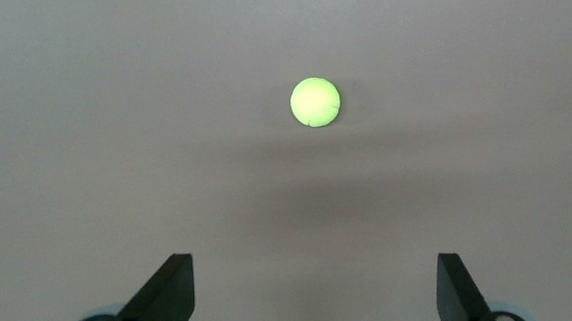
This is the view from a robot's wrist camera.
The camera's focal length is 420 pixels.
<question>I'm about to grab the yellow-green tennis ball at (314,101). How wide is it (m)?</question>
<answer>~0.065 m</answer>
